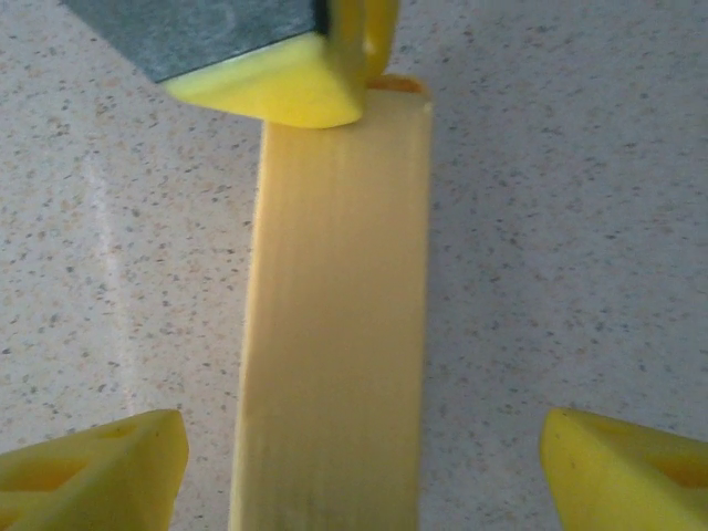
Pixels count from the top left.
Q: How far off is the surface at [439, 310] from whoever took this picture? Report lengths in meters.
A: 0.206
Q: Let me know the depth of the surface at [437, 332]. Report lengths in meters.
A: 0.205
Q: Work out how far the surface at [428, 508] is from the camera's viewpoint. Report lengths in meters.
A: 0.197
